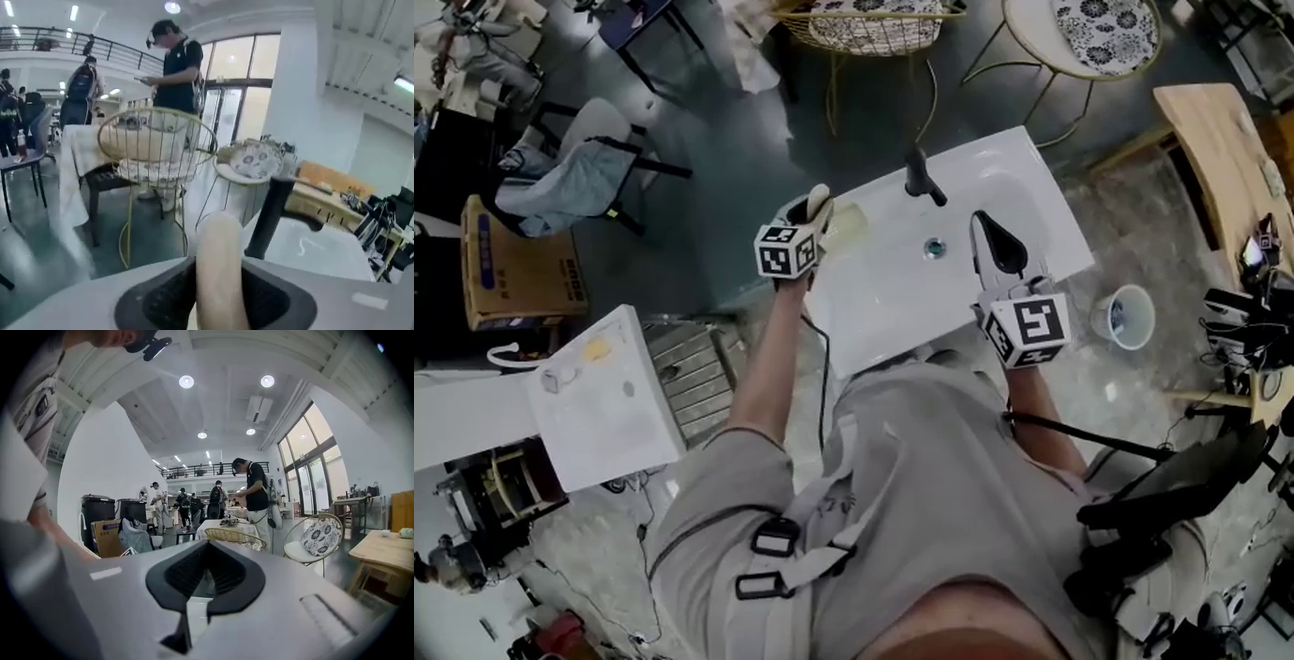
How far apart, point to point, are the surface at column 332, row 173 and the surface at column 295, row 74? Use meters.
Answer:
2.68 m.
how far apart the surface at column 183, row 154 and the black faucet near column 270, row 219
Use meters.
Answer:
0.82 m.
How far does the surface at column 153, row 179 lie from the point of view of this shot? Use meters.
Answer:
0.58 m.
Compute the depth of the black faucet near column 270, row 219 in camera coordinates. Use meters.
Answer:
0.23 m.
